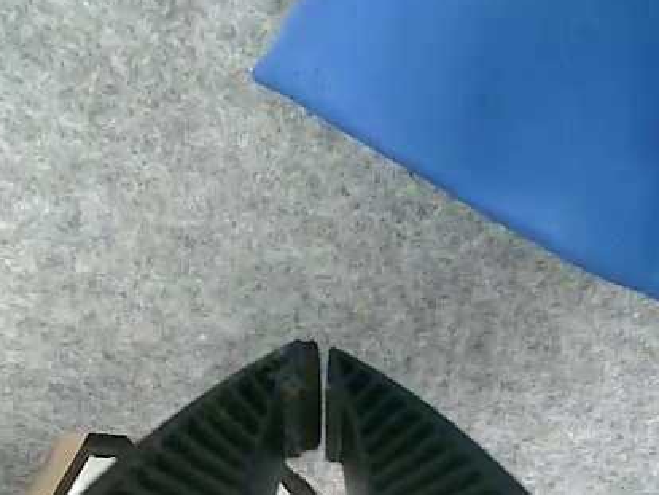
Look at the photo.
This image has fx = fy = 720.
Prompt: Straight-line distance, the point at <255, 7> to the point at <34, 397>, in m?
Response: 0.154 m.

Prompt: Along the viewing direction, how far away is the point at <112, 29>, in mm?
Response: 192 mm.

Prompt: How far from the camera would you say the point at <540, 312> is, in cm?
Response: 22.0 cm.

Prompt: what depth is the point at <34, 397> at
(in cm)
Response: 25.2 cm.

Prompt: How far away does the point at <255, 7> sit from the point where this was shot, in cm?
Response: 18.6 cm.

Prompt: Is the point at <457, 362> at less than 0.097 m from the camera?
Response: Nope.

